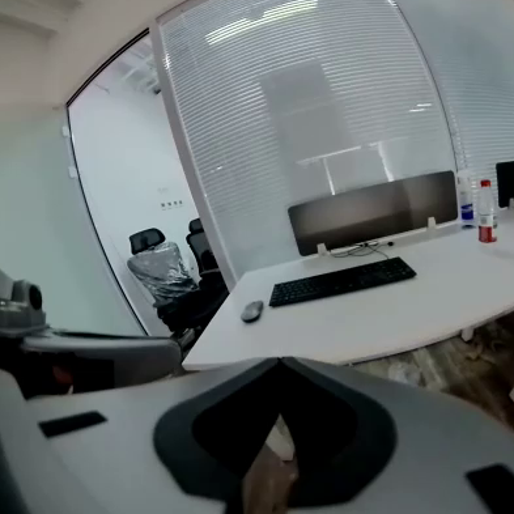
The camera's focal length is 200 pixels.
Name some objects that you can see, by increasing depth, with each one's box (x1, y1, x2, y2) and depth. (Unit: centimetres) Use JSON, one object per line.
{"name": "black keyboard", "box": [268, 258, 416, 307], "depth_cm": 55.9}
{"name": "computer mouse", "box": [241, 301, 264, 323], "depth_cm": 58.9}
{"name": "black desk divider panel", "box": [288, 171, 458, 256], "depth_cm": 82.3}
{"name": "black office chair", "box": [127, 229, 228, 337], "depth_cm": 164.5}
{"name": "black office chair", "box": [186, 218, 225, 286], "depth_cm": 234.5}

